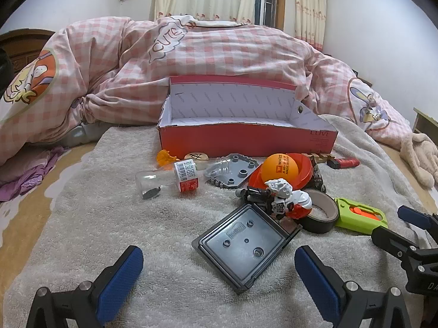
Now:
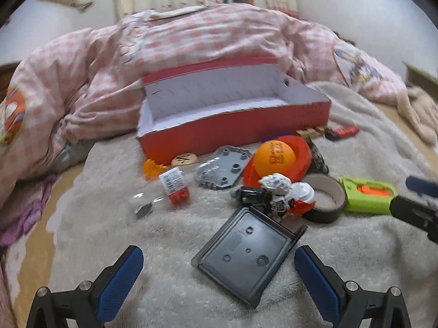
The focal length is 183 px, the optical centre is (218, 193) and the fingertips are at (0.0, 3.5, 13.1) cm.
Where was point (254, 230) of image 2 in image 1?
[254, 224]
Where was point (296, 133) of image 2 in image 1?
[301, 154]
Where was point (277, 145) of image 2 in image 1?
[284, 157]
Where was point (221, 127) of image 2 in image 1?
[236, 135]
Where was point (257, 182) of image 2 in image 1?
[263, 184]
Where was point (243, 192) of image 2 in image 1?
[249, 190]
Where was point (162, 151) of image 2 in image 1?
[177, 145]
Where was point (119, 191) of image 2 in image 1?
[128, 173]
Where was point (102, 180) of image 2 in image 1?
[113, 161]
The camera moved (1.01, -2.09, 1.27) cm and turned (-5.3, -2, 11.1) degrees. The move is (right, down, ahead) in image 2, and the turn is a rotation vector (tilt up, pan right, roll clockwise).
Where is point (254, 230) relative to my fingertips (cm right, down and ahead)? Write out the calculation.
Same point in image 1: (254, 224)
Lens distortion: small
Corrected for the turn = (254, 224) rotated by (5.3, 2, -11.1) degrees = (264, 199)
Shift in y = 199 - 230 = -31 px
Pixels from centre = 199 - 193 = 6 px
Depth = (focal length * move down - pixels from centre * move ahead) / shift = (183 * (-2.09) - 6 * 1.27) / (-31) = (-382.47 - 7.62) / (-31) = -390.09 / (-31) = 12.6 cm
Right of the camera = (x - centre x) * depth / focal length = (254 - 218) * 12.6 / 183 = 2.5 cm
Down from the camera = (y - centre y) * depth / focal length = (230 - 193) * 12.6 / 183 = 2.5 cm
From the fingertips = (right, down, depth) - fingertips = (2.5, 2.5, 12.6) - (0.0, 3.5, 13.1) = (2.5, -1.0, -0.5) cm
Would closing now pinch that exact spot? maybe
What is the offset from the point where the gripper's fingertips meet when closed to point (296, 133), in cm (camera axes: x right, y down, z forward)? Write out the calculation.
Same point in image 1: (301, 154)
Lens distortion: too large to triangulate
Estimated depth: about 22.7 cm
Right of the camera: about 10.8 cm
Down from the camera: about -8.3 cm
From the fingertips = (right, down, depth) - fingertips = (10.8, -8.3, 22.7) - (0.0, 3.5, 13.1) = (10.8, -11.8, 9.6) cm
Would closing now pinch that exact spot? no
